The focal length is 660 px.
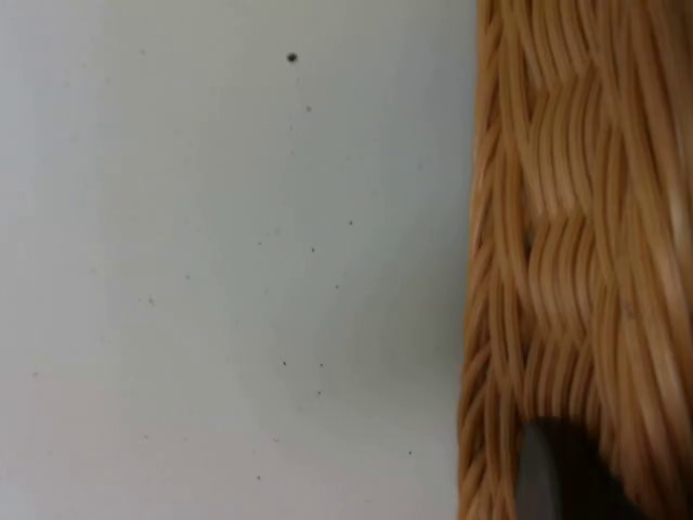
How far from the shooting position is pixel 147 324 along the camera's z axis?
0.557 ft

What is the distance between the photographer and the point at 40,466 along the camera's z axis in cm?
16.1

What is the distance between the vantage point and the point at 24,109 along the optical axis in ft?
0.502

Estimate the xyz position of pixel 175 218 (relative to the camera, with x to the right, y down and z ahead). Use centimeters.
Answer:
(-4.4, -1.4, 16.9)

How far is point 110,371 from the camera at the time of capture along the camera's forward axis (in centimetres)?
16.7

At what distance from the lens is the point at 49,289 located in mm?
158

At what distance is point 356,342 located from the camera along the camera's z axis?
18.0 centimetres

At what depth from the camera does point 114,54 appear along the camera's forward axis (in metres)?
0.159

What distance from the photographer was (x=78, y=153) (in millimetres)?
158

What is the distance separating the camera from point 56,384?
0.529ft

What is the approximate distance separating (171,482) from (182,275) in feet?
0.180

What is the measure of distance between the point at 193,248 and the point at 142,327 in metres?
0.024

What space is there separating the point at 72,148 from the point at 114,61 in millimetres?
23

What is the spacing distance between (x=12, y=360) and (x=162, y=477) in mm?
49

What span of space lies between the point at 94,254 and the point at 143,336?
0.024m

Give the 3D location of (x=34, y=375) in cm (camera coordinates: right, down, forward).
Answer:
(-7.5, 2.4, 15.9)

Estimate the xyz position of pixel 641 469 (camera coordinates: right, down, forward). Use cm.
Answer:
(4.0, 2.7, 9.2)
